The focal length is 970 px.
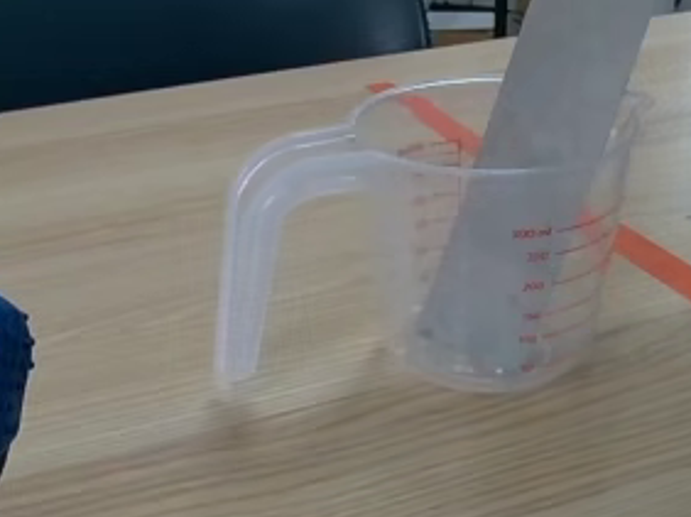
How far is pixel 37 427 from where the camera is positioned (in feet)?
1.024

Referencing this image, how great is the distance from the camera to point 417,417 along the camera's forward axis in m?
0.313

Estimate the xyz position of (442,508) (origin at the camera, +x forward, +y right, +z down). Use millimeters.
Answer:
(272, 28, 72)

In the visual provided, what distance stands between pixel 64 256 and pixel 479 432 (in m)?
0.217

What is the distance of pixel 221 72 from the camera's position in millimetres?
811

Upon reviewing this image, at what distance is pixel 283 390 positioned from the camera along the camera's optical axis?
1.076ft

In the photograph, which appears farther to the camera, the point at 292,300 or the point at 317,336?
the point at 292,300

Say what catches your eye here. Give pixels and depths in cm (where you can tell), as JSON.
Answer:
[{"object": "cup", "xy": [400, 226], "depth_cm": 29.4}, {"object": "grey metal strip", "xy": [540, 160]}]

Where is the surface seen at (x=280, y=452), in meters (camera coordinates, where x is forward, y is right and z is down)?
(0.297, -0.020, 0.061)

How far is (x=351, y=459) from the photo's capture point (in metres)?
0.293

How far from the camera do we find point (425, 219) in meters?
0.286

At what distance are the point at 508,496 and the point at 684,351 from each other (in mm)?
107

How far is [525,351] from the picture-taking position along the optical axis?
31.3 centimetres

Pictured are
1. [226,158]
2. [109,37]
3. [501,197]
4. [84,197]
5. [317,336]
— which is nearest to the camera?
[501,197]

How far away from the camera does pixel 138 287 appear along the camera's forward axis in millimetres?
399

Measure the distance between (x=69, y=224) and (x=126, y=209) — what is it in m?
0.029

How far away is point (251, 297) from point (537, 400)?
101mm

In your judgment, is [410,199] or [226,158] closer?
[410,199]
